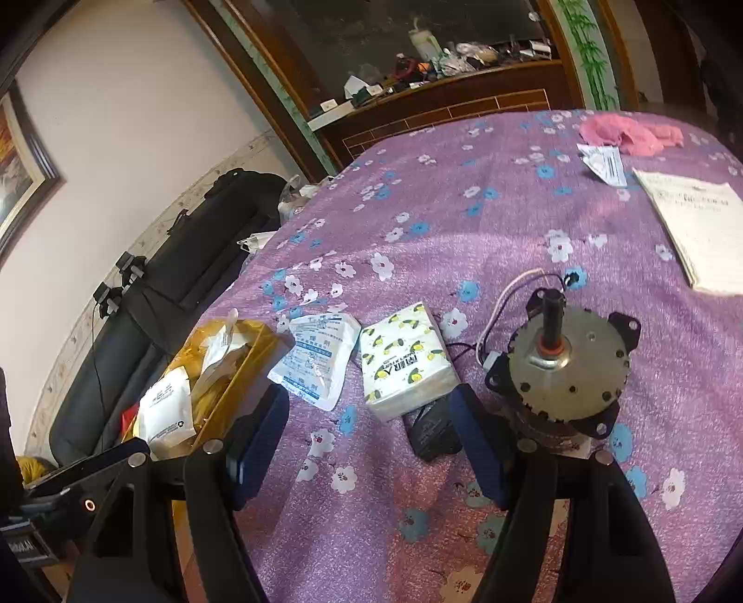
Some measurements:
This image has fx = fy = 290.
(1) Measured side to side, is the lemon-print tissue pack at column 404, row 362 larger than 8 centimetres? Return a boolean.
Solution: false
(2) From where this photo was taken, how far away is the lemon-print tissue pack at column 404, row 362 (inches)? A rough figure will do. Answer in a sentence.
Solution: The distance between the lens and the lemon-print tissue pack at column 404, row 362 is 6 inches.
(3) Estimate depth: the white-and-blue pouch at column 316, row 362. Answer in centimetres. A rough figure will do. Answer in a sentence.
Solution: The white-and-blue pouch at column 316, row 362 has a depth from the camera of 21 centimetres.
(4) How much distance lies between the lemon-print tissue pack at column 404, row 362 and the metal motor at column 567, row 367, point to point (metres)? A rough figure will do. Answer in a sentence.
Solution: Measured point to point, the lemon-print tissue pack at column 404, row 362 and the metal motor at column 567, row 367 are 0.09 metres apart.
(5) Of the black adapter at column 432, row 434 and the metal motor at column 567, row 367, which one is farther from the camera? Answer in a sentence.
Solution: Comparing how far the metal motor at column 567, row 367 and the black adapter at column 432, row 434 are from the camera, the farther is the black adapter.
